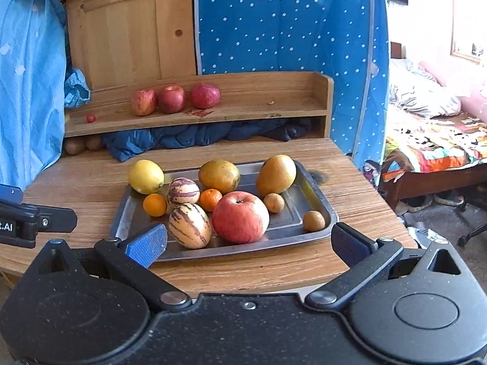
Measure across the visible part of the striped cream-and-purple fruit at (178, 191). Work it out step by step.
Actual size ≈ 4.6 cm
Opposite edges: (167, 194), (199, 188)
Apparent size = √((199 - 167)² + (194 - 188)²) = 33 px
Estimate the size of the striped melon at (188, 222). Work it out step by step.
Actual size ≈ 5.5 cm
Opposite edges: (177, 207), (205, 245)
Apparent size = √((205 - 177)² + (245 - 207)²) = 47 px
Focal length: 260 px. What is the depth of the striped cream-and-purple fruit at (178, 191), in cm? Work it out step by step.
Depth = focal length × actual size / apparent size = 260 × 4.6 / 33 = 36.2 cm
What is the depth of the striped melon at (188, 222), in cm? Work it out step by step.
Depth = focal length × actual size / apparent size = 260 × 5.5 / 47 = 30.4 cm
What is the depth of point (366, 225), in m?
0.32
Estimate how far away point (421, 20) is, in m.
2.21
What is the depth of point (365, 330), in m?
0.04
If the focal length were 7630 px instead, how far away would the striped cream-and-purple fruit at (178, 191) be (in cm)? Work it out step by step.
Depth = focal length × actual size / apparent size = 7630 × 4.6 / 33 = 1063.6 cm
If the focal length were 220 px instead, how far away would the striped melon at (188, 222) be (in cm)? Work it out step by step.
Depth = focal length × actual size / apparent size = 220 × 5.5 / 47 = 25.7 cm
